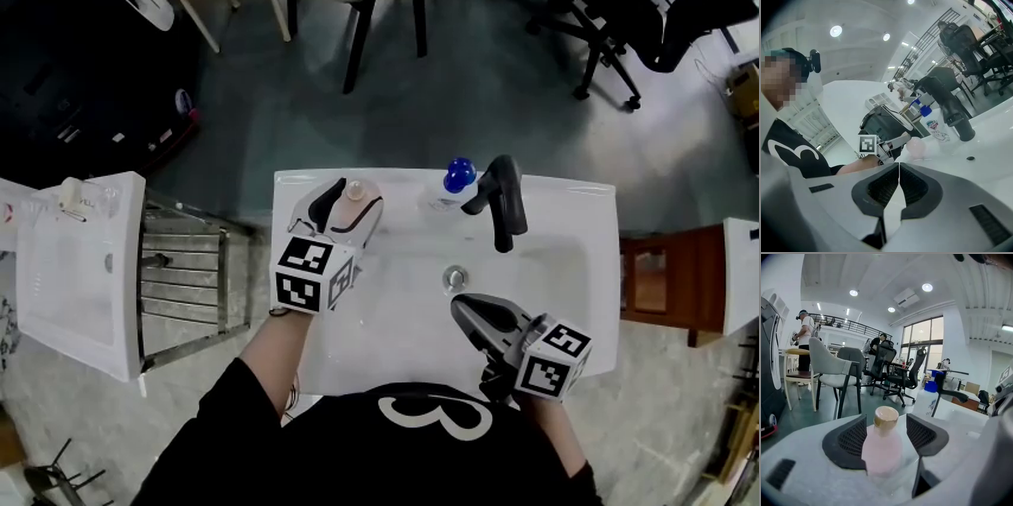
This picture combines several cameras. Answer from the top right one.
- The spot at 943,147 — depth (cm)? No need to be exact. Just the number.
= 19
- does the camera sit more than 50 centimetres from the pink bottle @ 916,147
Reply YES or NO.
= NO.
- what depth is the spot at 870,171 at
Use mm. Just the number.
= 79
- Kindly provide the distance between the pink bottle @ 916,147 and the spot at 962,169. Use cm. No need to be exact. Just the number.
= 18
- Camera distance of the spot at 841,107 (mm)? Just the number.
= 1966
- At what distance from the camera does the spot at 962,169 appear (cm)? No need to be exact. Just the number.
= 10
